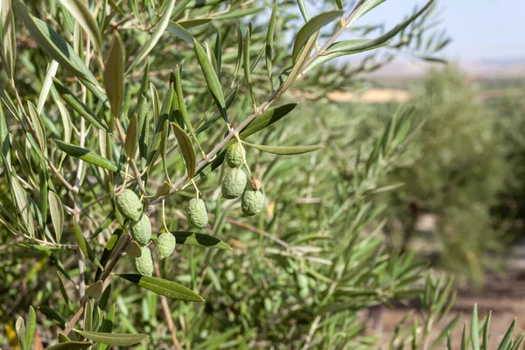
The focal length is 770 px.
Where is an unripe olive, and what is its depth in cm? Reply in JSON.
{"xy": [141, 230], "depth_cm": 53.3}
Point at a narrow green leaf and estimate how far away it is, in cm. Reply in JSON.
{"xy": [183, 105], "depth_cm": 55.1}
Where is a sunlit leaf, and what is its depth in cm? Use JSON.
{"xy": [115, 73], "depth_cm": 47.0}
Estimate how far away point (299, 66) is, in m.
0.537
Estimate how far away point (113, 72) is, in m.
0.470
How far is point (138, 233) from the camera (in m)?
0.534
